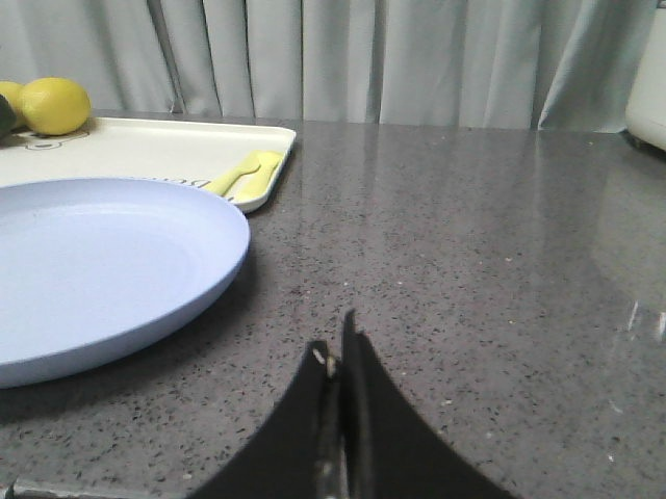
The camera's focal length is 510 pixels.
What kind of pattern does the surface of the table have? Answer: The table surface has a fine speckled pattern.
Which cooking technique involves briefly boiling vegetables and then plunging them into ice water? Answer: Blanching
depth from camera for the cream tray seen at 134,150
Give it in inches. Digits only. Answer: 22.3
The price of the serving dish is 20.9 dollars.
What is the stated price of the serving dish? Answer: 20.9 dollars
Which is nearer to us in this shot, the lavender-blue plate seen at 94,270 or the lemon seen at 54,105? Answer: lavender-blue plate
How far back from the lens is the spot at pixel 590,370 (inches)? Digits only. Answer: 9.9
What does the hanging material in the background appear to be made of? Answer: It appears to be made of fabric.
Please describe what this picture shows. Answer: The picture shows a dark speckled tabletop with a pale blue plate and a cream board or tray holding a yellow utensil, with a rounded yellow object behind them, a light curtain in the background and a dark gripper at the bottom.
